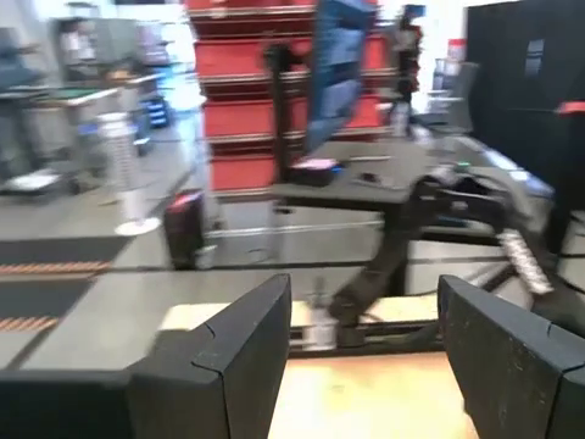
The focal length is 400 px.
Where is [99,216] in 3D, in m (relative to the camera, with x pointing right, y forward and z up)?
(-1.620, 3.520, 0.024)

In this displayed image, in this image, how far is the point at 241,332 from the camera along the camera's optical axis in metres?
0.071

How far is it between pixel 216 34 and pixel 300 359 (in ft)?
6.418

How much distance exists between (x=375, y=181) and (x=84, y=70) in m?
4.375

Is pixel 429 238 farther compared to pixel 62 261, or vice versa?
pixel 62 261

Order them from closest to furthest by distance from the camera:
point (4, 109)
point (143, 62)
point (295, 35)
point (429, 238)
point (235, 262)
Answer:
point (429, 238) < point (295, 35) < point (235, 262) < point (4, 109) < point (143, 62)

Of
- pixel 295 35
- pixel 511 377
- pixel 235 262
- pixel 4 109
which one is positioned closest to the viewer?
pixel 511 377

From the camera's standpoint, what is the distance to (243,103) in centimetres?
234.7

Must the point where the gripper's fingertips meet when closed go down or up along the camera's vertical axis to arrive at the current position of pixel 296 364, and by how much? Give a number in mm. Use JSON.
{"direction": "down", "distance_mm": 249}

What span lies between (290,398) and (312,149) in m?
0.643

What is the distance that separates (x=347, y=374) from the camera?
27.63 inches

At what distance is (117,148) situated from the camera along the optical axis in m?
2.986

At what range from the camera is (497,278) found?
659mm

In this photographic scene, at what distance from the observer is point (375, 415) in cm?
62.0

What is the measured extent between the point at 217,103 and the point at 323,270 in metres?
1.183

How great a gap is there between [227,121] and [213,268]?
3.101 ft

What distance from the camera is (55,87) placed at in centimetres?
402.1

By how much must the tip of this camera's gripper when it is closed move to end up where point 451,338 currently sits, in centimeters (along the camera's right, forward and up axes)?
(1.8, -1.2, -1.0)

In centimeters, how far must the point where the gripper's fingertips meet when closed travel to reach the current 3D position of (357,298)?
60.2

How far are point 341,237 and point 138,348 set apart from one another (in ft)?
4.824

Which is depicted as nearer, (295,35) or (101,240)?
(295,35)

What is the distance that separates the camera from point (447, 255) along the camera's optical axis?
8.618ft

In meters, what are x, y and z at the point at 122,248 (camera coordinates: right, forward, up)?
(-1.210, 2.973, -0.207)

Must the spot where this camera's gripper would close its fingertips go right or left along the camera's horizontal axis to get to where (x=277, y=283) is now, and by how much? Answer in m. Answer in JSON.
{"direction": "left", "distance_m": 0.025}

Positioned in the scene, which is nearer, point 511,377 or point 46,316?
point 511,377

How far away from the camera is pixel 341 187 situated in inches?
46.55

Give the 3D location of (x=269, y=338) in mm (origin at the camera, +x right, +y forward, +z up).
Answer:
(-4, 79, -24)
